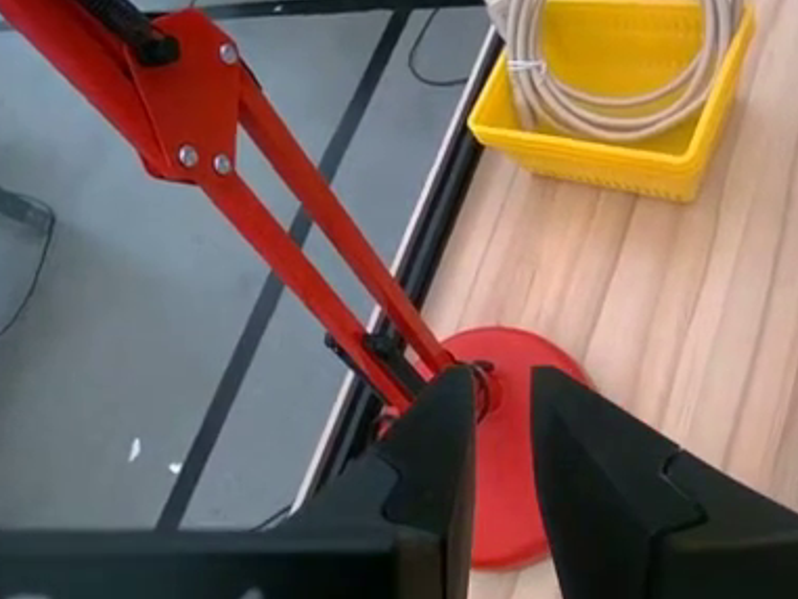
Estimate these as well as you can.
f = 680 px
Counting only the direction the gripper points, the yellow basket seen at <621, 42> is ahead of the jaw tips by 389 millimeters.
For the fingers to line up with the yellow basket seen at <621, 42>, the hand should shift 108 millimeters to the right.
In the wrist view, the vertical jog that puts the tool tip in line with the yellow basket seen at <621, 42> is 52 millimeters up.
